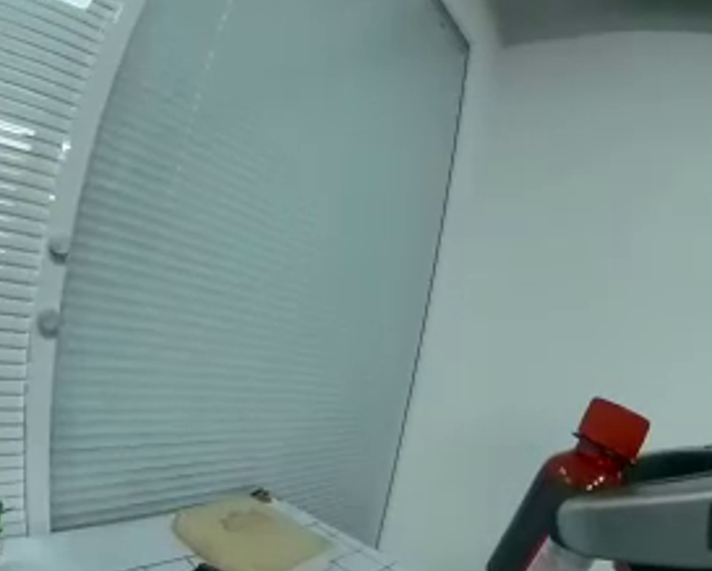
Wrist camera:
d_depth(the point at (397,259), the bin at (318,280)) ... not in this picture
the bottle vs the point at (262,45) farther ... the point at (262,45)
